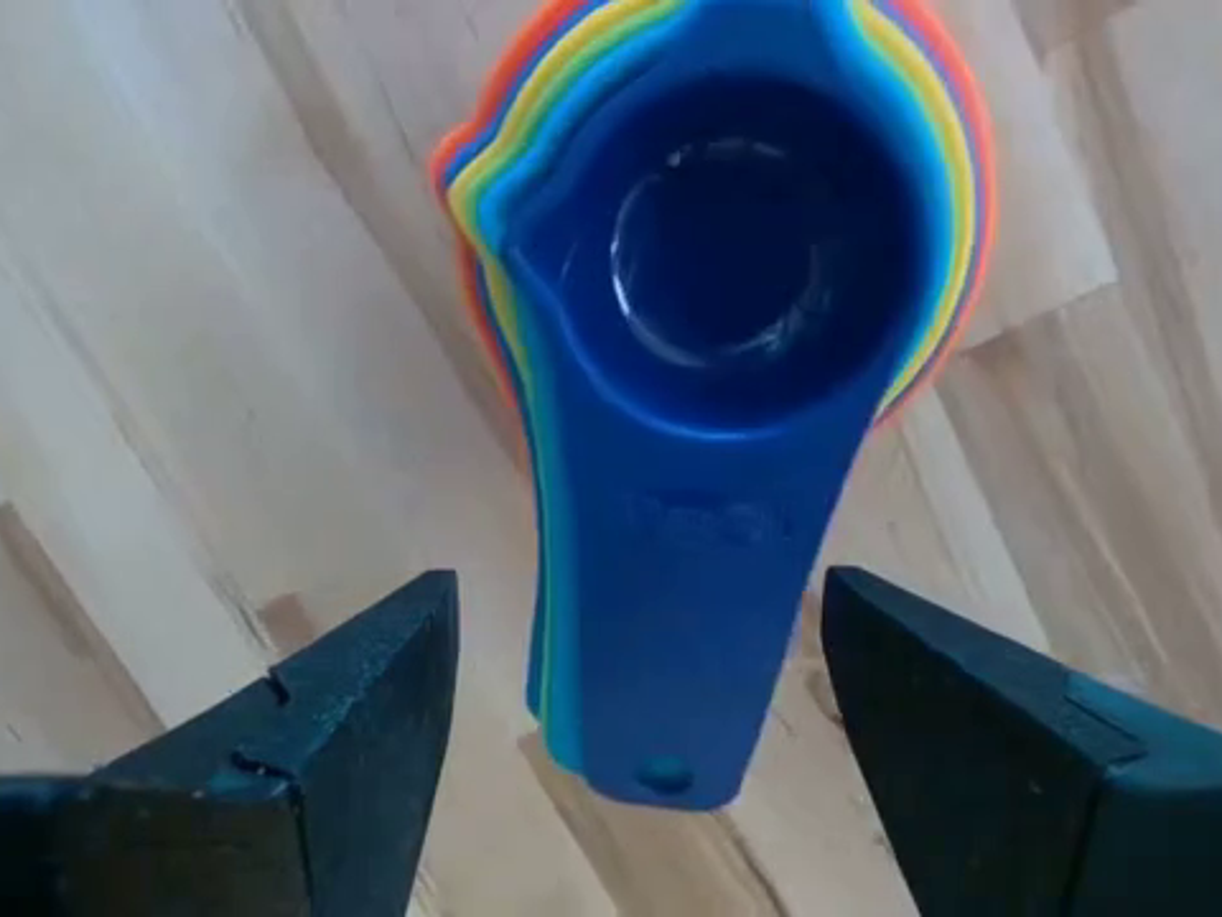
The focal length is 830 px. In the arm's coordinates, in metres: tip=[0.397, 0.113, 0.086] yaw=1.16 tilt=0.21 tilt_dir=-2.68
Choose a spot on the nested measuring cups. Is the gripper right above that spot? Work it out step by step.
Nested measuring cups: pixel (724, 284)
Where the gripper would land: (663, 548)
Error right in the image ≈ 0.008 m
Error up in the image ≈ 0.041 m
Image right, in the arm's axes = (cos(yaw), sin(yaw)) = (cos(1.16), sin(1.16)) = (0.399, 0.917)
Image up, in the arm's axes = (-sin(yaw), cos(yaw)) = (-0.917, 0.399)
Move = error right × image right + error up × image up = 0.008 × (0.399, 0.917) + 0.041 × (-0.917, 0.399) = (-0.034, 0.024) m
Target = tip + move = (0.397, 0.113) + (-0.034, 0.024) = (0.363, 0.137) m
Length of the move = √((-0.034)² + 0.024²) = 0.042 m
Lined up (within 0.02 m)? 0.042 ≥ 0.02, so no
